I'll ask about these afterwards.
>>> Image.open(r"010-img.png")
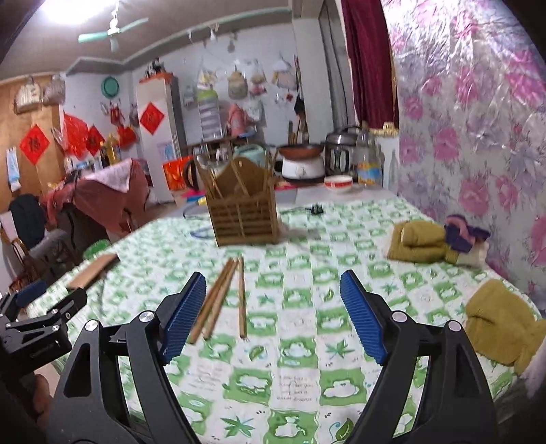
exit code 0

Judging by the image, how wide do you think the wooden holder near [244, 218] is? 15.3 cm
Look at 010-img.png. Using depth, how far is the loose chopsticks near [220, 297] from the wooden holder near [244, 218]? 19.7 cm
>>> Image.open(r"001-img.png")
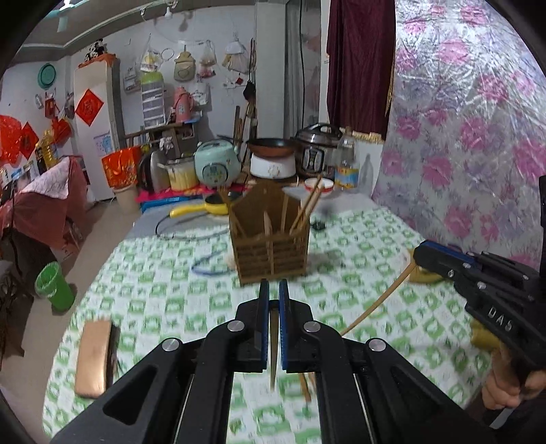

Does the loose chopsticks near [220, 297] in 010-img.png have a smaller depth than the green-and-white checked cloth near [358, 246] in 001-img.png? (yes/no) yes
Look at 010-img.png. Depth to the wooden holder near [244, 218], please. 45.9 cm
